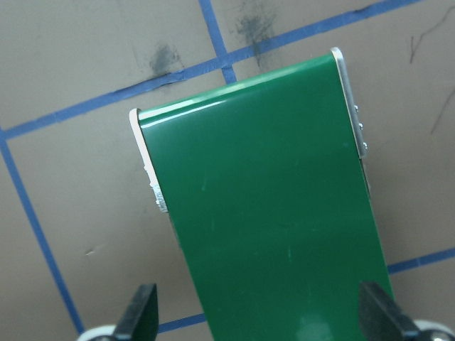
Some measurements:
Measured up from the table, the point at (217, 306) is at 2.9 inches.
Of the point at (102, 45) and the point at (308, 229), the point at (308, 229) is higher.
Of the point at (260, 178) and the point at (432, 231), the point at (260, 178) is higher.
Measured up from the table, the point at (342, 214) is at 2.8 inches.
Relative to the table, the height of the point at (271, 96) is 2.8 inches.
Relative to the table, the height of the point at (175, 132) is 2.8 inches.
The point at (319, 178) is 2.8 inches above the table.
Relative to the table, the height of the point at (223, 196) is 2.8 inches.
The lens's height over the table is 12.5 inches.
